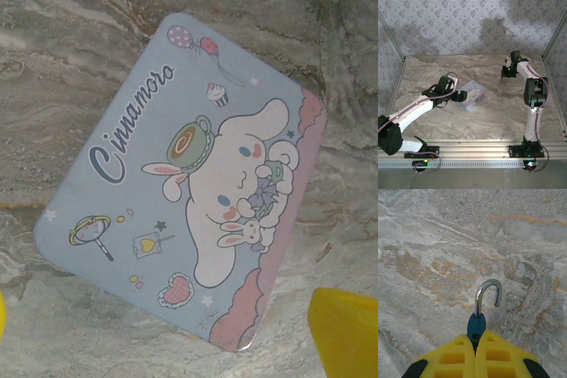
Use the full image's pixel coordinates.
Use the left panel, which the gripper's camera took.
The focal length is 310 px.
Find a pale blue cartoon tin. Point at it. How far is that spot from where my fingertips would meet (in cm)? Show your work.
Where the fingertips would meet: at (156, 305), depth ≈ 9.3 cm
Pale blue cartoon tin: at (187, 197), depth ≈ 17.2 cm
Ahead = object depth - fingertip depth = 17.2 - 9.3 = 7.9 cm
Right of the fingertips ≈ 1.8 cm
Down from the fingertips ≈ -3.1 cm
Distance = √(ahead² + right² + down²) = √(7.9² + 1.8² + (-3.1)²) = 8.7 cm
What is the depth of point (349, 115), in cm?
31.1
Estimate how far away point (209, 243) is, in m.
0.169
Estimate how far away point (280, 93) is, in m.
0.203
